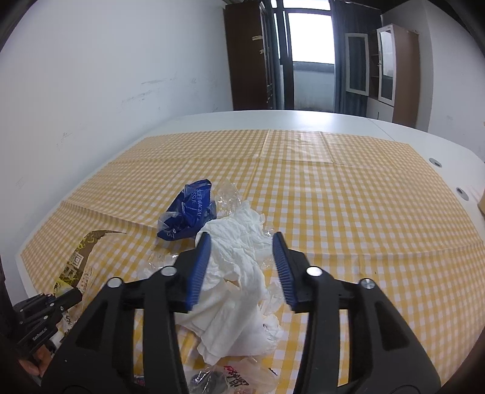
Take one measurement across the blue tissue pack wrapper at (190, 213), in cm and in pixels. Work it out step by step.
Physical span ≈ 9.9 cm
Opposite edges: (168, 241), (211, 188)
Span in pixels = √((211 − 168)² + (241 − 188)²) = 68 px
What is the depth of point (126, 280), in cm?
21.4
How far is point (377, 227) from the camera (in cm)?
24.5
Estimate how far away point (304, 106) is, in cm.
310.9
